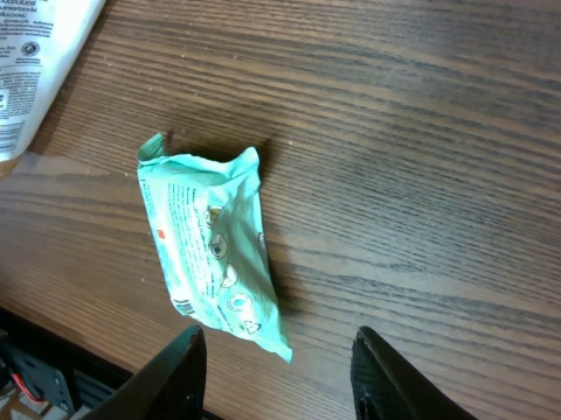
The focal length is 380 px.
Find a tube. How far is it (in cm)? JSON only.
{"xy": [27, 34], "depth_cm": 16.2}
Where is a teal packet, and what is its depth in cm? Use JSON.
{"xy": [201, 191], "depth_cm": 16.4}
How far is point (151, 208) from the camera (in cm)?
18.3
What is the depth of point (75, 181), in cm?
25.1
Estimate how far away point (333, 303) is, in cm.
21.1
